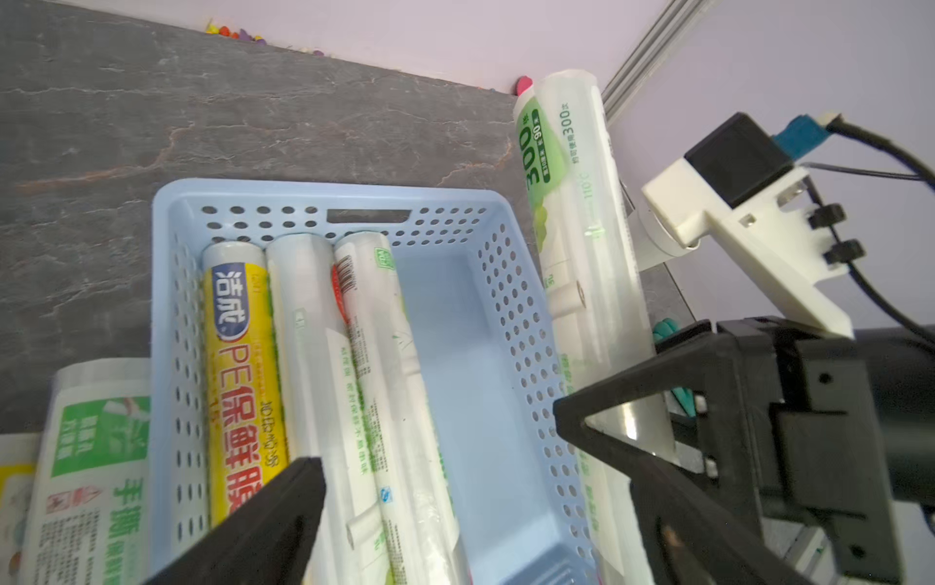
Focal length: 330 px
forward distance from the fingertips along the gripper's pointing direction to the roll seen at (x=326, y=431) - 8.5 cm
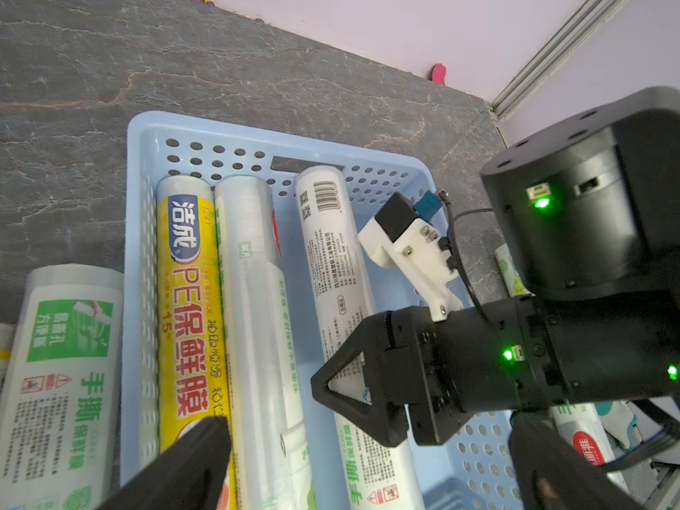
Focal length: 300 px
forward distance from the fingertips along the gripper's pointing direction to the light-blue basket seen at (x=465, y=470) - 10.4 cm
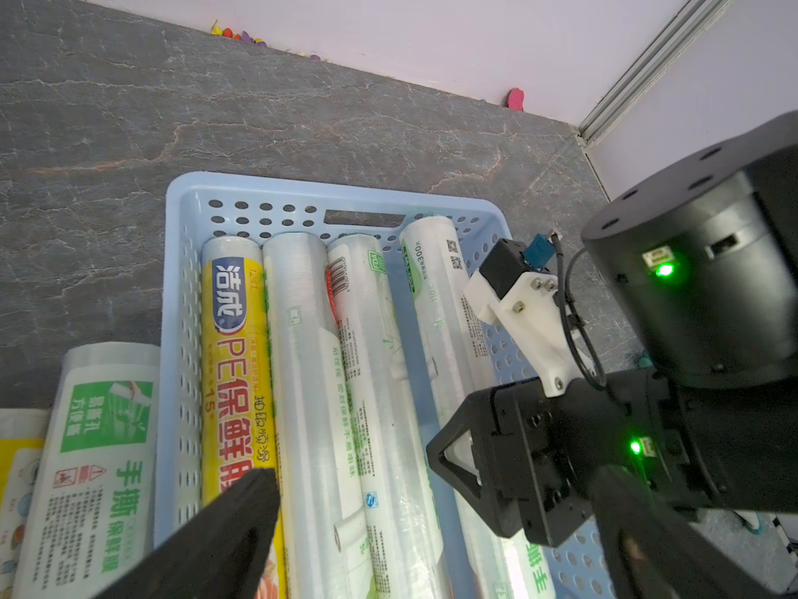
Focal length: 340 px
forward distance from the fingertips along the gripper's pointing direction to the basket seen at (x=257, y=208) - 17.1 cm
